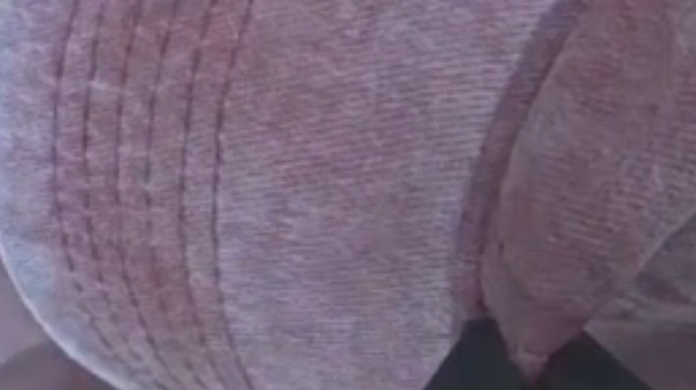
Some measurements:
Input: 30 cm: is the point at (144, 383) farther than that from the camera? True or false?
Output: false
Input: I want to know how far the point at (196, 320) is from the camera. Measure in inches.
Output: The depth is 5.2 in.
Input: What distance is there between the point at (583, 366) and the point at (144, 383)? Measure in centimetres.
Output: Roughly 7.9 cm in a straight line.
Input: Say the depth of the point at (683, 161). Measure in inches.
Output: Roughly 3.8 in.
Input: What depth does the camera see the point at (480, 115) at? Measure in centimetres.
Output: It's about 10.9 cm away.
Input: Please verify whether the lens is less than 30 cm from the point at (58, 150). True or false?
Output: true
